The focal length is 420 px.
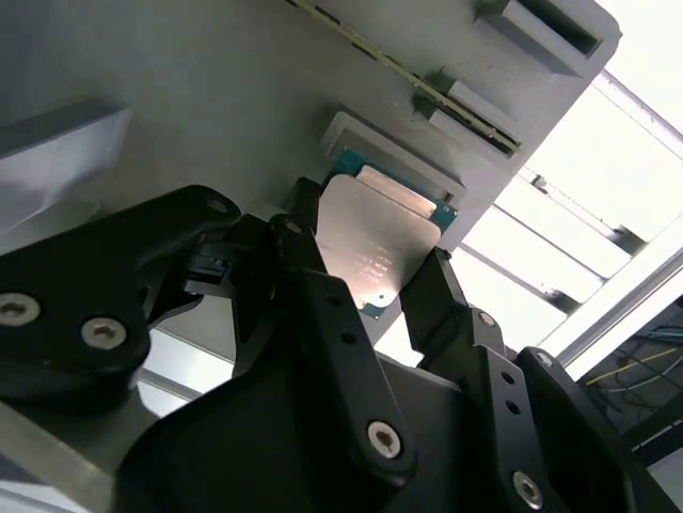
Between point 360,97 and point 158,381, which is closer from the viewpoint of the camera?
point 360,97

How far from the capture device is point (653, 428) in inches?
53.80

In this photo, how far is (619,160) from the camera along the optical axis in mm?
173

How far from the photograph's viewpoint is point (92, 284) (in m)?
0.069

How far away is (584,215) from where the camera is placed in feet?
0.608

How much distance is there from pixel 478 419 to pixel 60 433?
69mm

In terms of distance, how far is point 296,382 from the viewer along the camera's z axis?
0.245 feet

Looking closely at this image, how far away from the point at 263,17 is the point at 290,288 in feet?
0.346

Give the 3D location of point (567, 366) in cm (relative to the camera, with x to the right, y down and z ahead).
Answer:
(12.1, 5.9, 22.3)

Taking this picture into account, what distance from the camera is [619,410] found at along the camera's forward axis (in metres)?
1.398

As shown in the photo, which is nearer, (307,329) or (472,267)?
(307,329)

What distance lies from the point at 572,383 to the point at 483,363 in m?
0.029

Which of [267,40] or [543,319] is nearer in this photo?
[267,40]

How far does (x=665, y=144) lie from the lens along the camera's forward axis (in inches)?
6.69

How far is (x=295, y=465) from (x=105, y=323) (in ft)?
0.117

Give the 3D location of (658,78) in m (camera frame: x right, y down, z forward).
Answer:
(0.121, -0.066, 0.158)

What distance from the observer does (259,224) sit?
118 millimetres

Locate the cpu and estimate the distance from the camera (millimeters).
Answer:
(379,241), 141 millimeters
